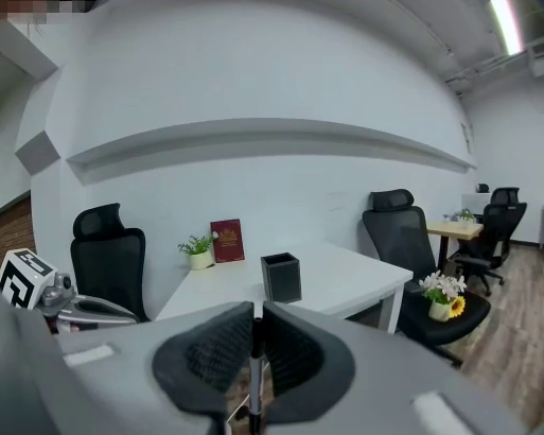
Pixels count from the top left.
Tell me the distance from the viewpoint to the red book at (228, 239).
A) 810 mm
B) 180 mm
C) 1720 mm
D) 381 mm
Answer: A) 810 mm
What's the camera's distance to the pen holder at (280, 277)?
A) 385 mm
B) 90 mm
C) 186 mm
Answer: A) 385 mm
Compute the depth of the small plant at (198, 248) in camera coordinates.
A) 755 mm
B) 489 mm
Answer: A) 755 mm
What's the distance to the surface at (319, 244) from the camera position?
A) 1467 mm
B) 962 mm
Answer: B) 962 mm
